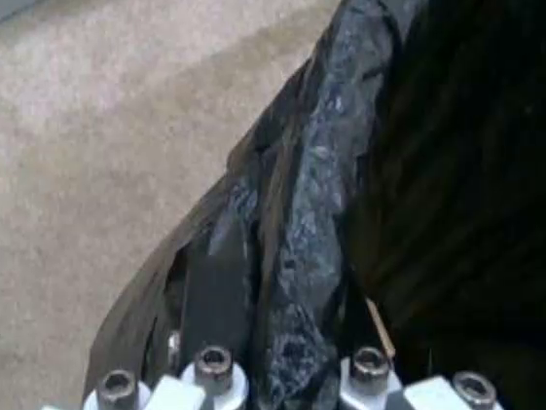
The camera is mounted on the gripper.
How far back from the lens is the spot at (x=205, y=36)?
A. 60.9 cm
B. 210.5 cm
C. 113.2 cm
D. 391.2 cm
A. 60.9 cm
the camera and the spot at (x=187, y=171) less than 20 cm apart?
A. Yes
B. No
B. No
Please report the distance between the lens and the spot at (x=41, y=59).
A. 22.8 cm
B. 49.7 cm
B. 49.7 cm
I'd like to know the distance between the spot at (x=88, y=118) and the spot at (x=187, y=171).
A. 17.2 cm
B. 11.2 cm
B. 11.2 cm
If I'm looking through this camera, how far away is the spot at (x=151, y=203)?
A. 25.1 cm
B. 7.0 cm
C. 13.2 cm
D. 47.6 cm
D. 47.6 cm
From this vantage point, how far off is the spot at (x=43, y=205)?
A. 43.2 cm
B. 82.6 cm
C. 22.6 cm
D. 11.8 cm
A. 43.2 cm
